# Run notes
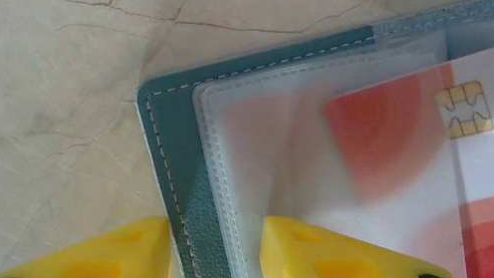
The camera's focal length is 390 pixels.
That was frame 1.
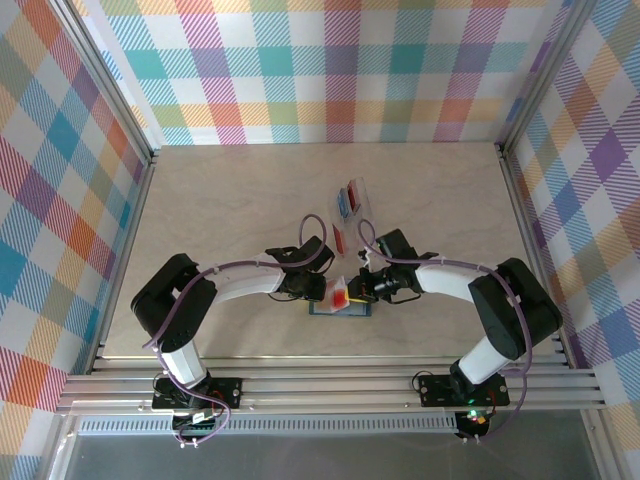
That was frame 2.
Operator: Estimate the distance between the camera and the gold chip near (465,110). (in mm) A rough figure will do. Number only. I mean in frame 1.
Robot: 90
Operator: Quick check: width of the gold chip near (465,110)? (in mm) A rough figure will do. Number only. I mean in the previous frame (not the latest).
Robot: 10
